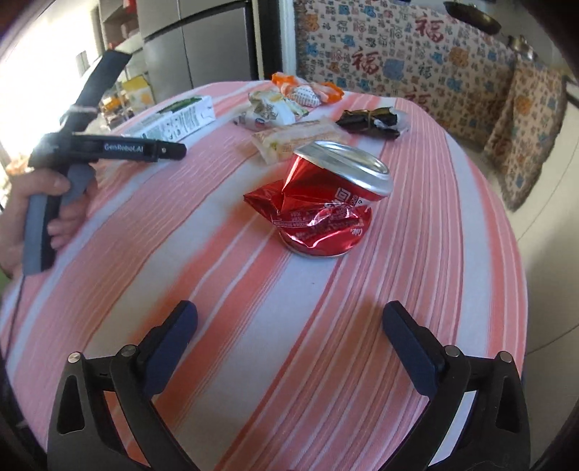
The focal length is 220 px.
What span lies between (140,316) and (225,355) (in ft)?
0.190

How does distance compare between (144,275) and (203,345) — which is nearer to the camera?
(203,345)

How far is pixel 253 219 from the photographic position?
147 mm

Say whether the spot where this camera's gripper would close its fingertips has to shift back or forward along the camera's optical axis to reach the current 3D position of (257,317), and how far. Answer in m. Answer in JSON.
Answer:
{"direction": "back", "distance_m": 0.023}

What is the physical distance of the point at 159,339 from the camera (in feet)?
0.232

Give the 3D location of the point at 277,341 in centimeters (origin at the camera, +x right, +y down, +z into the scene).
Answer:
(-0.5, 4.9, 9.9)

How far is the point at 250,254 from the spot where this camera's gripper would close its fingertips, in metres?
0.036

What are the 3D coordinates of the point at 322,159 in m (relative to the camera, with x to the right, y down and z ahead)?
(0.016, -0.036, 0.097)

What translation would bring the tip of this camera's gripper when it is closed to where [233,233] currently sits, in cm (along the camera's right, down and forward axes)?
(-3.5, -4.0, 1.1)

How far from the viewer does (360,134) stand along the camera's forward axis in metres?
0.218

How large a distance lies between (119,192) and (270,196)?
0.181 metres

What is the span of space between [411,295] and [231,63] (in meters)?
1.185

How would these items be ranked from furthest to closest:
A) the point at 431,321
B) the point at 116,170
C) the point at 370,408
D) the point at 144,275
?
the point at 116,170 > the point at 144,275 > the point at 431,321 > the point at 370,408

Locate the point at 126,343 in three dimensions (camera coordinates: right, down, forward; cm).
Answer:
(-9.2, 6.0, 9.3)

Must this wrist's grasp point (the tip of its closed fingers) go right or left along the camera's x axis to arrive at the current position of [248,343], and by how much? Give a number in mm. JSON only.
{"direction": "left", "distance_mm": 20}

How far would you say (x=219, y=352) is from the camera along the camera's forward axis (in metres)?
0.095

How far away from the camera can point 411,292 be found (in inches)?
4.27

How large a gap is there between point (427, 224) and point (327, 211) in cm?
8.6

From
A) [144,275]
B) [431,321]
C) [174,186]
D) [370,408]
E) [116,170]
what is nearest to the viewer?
[370,408]

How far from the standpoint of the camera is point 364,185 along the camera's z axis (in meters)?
0.094

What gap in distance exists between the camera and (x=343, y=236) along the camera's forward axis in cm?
11.5

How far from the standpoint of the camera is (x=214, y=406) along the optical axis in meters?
0.078

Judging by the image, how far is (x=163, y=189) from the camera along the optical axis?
0.172m

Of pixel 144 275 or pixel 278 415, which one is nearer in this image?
pixel 278 415

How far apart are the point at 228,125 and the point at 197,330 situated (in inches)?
9.29

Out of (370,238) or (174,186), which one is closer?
(370,238)

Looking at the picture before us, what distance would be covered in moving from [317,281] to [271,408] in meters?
0.070
